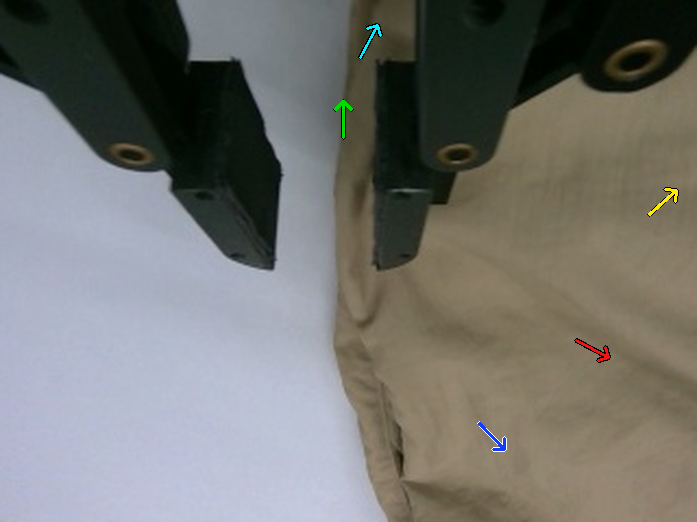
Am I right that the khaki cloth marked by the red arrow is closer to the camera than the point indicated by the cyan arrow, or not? Nope
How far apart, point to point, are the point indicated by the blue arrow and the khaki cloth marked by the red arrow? About 6.2 cm.
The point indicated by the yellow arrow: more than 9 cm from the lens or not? Yep
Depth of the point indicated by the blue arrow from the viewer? I'd say 20.2 cm.
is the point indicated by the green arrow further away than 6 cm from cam Yep
